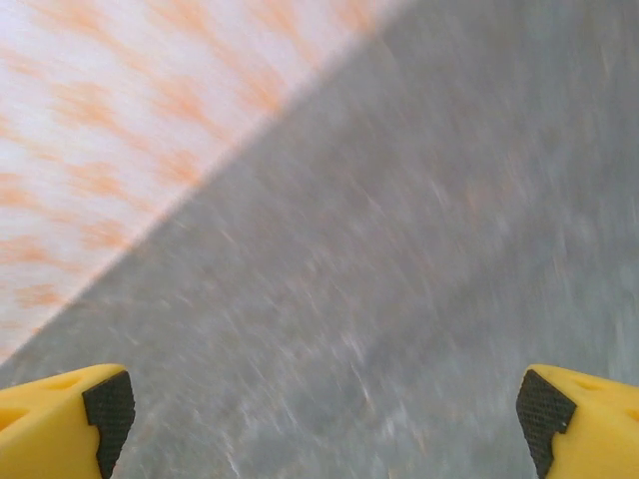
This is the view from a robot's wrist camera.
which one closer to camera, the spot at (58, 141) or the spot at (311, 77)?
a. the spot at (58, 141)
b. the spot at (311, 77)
a.
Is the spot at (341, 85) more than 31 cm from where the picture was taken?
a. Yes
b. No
a.
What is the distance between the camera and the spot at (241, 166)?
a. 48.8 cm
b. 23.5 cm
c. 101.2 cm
a.
